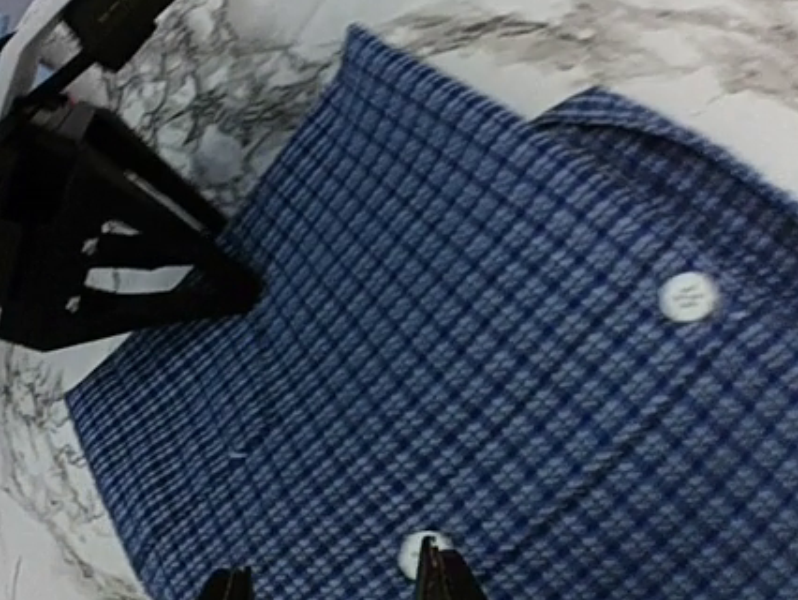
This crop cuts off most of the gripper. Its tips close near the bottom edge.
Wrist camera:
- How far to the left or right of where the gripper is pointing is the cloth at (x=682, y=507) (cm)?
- 8.6 centimetres to the right
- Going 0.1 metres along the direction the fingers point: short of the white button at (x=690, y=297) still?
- no
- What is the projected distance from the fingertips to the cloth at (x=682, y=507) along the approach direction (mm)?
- roughly 28 millimetres
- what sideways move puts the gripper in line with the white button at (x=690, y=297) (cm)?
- 9.3 centimetres to the right
